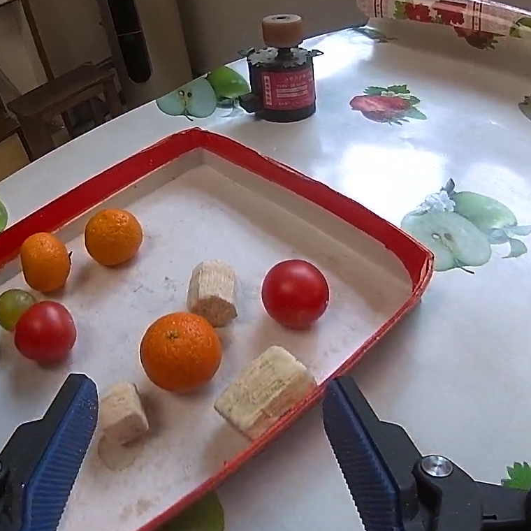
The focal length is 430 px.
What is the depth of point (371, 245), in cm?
22.5
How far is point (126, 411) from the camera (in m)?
0.17
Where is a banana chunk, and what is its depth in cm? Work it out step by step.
Location: (275, 380)
Endpoints: (229, 423), (298, 361)
Size in pixels = √((298 - 229)² + (423 - 361)²) = 93 px
Actual size ≈ 3.7 cm
Distance = focal length × actual size / size in pixels = 430 × 3.7 / 93 = 17.1 cm
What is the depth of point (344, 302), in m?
0.21
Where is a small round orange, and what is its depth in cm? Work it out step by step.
Location: (179, 351)
Endpoints: (144, 369), (215, 334)
Size in pixels = √((215 - 144)² + (369 - 334)²) = 79 px
Actual size ≈ 3.5 cm
Distance = focal length × actual size / size in pixels = 430 × 3.5 / 79 = 19.1 cm
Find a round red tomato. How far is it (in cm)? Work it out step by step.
Location: (295, 288)
Endpoints: (270, 269), (318, 317)
Size in pixels = √((318 - 270)² + (317 - 269)²) = 68 px
Actual size ≈ 3.2 cm
Distance = focal length × actual size / size in pixels = 430 × 3.2 / 68 = 20.2 cm
